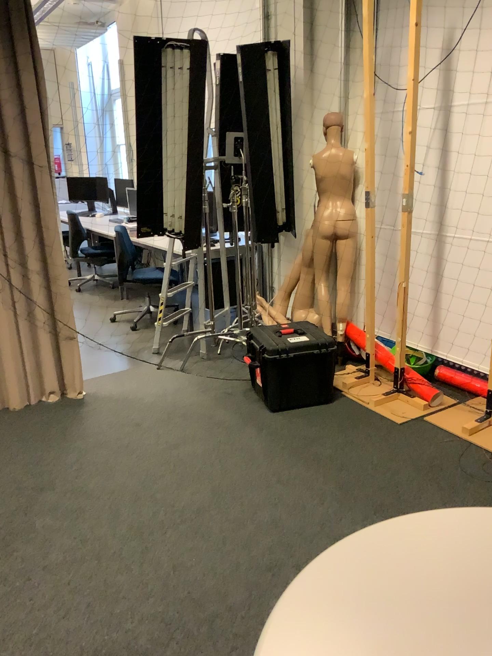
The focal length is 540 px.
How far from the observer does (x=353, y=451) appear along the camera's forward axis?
285 centimetres

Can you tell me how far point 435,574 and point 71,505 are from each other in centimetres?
187

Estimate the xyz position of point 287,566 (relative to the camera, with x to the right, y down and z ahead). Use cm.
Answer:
(16, 93, 207)

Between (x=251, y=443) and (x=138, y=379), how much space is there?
1209 mm

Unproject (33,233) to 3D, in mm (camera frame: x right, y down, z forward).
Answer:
(-1294, -536, 3332)

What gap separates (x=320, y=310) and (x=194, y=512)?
2.06 meters

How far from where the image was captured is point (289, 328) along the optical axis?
12.3 feet

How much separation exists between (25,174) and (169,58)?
1.18 meters

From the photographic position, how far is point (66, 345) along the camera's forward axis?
11.7 feet

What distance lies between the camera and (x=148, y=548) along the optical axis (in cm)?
218

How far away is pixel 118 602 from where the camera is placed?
6.32 ft

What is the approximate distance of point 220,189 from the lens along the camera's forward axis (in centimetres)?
432

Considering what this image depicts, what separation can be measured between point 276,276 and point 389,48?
6.20 feet

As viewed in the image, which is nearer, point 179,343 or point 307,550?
point 307,550

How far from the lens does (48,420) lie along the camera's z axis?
10.8 ft

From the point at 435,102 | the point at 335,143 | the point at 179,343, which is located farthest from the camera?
the point at 179,343

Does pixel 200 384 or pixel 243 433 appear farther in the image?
pixel 200 384

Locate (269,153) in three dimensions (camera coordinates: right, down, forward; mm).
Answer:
(164, -1133, 3697)

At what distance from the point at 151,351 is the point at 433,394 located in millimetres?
2160

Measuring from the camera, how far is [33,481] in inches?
104

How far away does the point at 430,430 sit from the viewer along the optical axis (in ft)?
9.90

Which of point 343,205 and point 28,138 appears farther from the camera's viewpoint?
point 343,205

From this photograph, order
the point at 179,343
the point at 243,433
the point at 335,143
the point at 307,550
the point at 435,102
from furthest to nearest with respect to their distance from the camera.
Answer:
the point at 179,343 → the point at 335,143 → the point at 435,102 → the point at 243,433 → the point at 307,550
